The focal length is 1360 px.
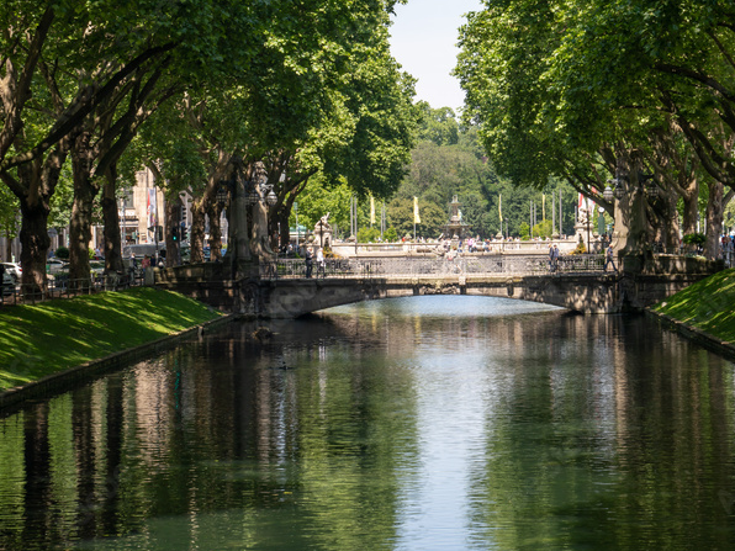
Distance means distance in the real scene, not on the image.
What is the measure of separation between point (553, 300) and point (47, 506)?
51782 mm

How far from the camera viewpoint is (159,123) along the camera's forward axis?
60091 millimetres

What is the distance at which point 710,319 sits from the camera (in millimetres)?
50986

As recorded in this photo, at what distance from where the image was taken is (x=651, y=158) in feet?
234

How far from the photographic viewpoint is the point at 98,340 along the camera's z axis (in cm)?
4378

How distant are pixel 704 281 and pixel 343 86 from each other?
1887cm

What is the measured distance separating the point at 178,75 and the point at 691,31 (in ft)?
78.9

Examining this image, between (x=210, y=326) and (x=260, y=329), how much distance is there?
5220mm

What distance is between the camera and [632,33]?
32706 mm

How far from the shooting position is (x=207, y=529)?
1751cm

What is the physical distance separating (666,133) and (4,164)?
33.7m

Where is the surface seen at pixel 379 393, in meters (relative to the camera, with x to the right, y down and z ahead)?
(0.29, 2.92, 33.55)

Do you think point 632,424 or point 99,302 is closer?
point 632,424

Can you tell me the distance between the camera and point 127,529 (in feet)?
57.7

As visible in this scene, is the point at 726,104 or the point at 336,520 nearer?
the point at 336,520

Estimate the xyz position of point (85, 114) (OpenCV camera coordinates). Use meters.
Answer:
(-8.69, -4.99, 42.40)

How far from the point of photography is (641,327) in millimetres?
58063

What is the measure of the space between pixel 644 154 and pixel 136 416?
46.6 meters

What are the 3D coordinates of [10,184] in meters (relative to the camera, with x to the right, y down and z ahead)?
(-11.68, -2.99, 45.13)

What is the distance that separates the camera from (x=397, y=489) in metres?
20.1

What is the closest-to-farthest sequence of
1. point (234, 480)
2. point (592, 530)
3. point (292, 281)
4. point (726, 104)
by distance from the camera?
point (592, 530) → point (234, 480) → point (726, 104) → point (292, 281)

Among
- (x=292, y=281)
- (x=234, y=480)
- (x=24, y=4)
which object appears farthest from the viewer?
(x=292, y=281)

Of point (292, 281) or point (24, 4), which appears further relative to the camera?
point (292, 281)
